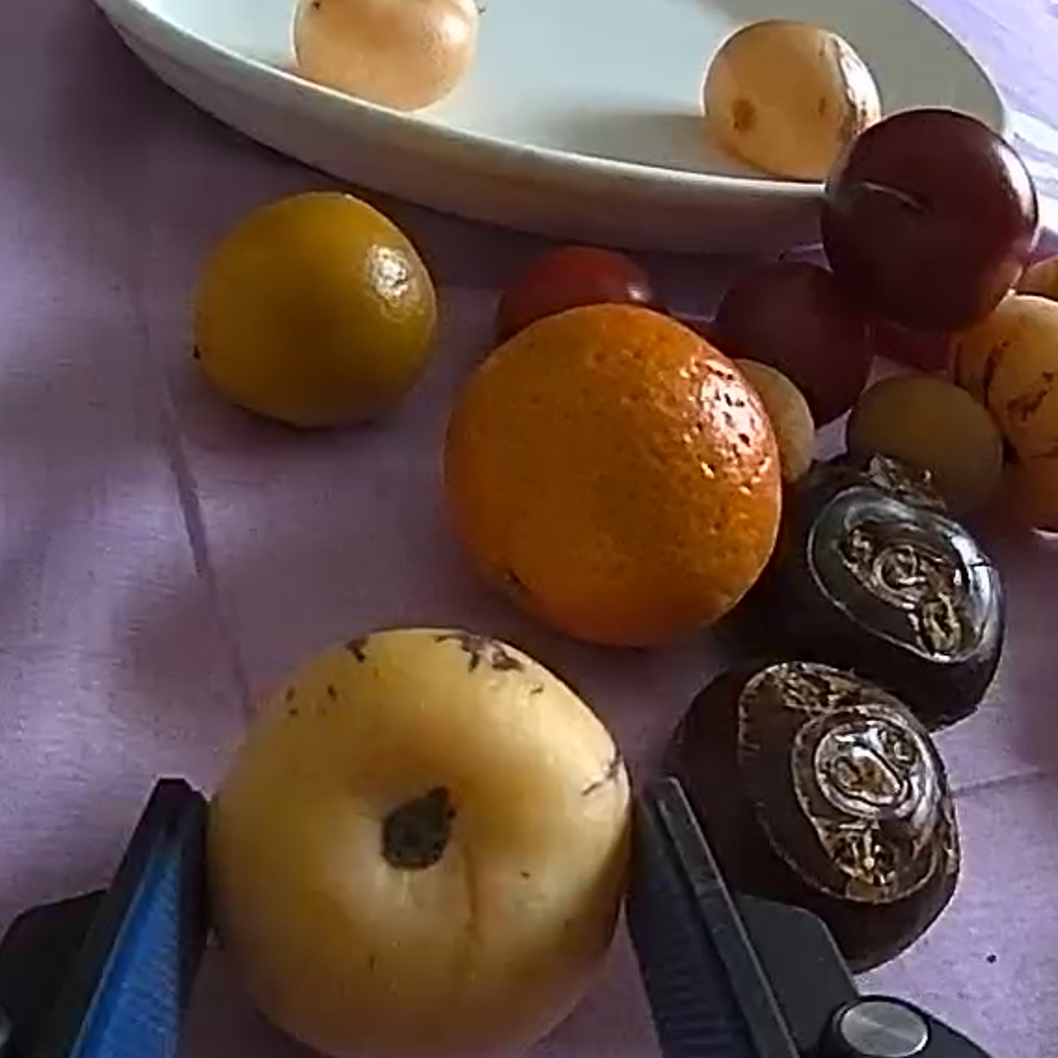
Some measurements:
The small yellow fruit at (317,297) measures 4 cm across.
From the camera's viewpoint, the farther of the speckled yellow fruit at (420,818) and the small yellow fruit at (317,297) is the small yellow fruit.
